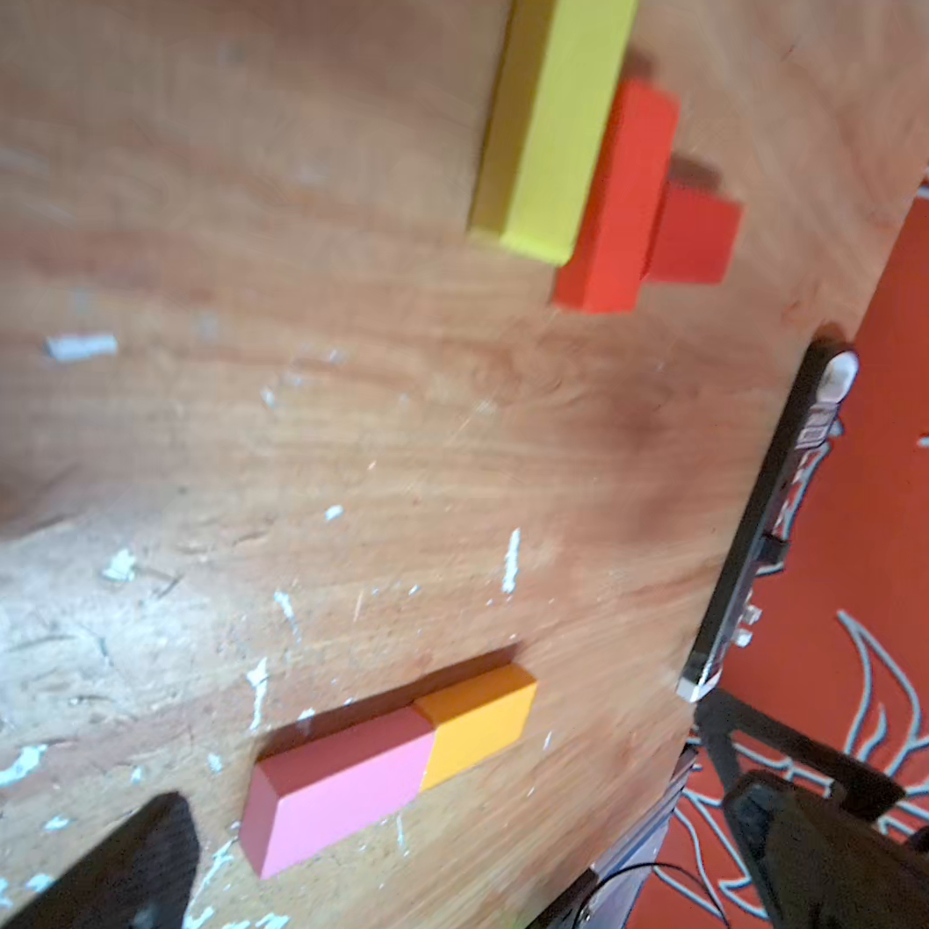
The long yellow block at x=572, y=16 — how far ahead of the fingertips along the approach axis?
10.5 cm

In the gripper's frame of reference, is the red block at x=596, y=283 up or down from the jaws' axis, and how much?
Up by 5.9 cm

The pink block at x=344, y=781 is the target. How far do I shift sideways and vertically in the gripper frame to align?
Left by 4.1 cm / down by 6.7 cm

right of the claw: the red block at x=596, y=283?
Yes

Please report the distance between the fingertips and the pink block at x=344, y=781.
9.8 cm

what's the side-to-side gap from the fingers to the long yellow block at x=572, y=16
Right by 2.1 cm

